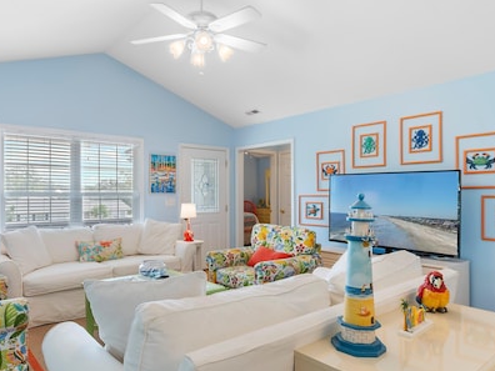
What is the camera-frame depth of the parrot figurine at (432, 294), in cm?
160.7
